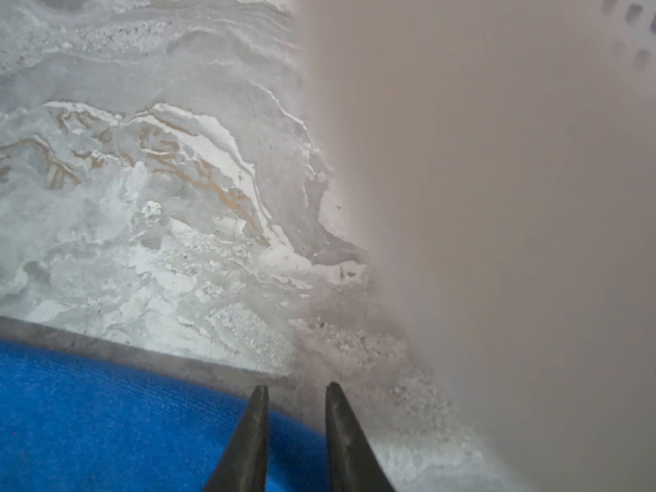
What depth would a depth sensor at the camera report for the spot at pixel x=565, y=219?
4.7 inches
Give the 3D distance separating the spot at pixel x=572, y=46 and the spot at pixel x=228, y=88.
5.8 inches
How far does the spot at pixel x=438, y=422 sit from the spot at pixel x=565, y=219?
3.5 inches
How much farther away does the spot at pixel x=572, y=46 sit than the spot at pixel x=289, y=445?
1.0 inches
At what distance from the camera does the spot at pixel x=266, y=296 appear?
4.5 inches
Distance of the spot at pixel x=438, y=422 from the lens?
4.5 inches
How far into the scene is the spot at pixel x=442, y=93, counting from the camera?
4.9 inches
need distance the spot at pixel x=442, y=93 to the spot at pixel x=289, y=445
5.7 inches
